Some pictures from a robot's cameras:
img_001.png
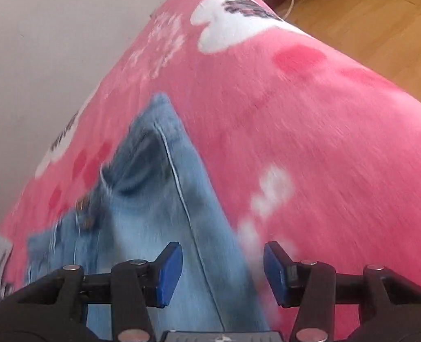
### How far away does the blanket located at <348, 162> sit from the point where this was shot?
around 15.6 cm

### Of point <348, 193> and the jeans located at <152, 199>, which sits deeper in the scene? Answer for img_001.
the jeans located at <152, 199>

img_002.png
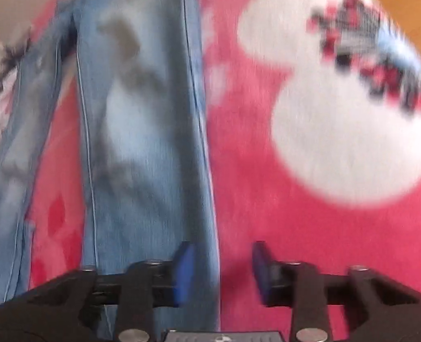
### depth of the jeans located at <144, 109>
around 25.8 cm

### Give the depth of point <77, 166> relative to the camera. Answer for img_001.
around 42.9 cm

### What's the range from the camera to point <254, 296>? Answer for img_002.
around 15.3 cm

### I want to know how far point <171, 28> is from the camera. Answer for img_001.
around 43.4 cm

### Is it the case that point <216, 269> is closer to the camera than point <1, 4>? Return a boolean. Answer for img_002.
true

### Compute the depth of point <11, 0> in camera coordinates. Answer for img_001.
around 91.3 cm

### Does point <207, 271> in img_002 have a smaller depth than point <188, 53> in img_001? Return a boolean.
true

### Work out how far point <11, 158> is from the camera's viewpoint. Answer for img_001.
around 136.6 cm

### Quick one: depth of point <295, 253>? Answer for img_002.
around 14.9 cm

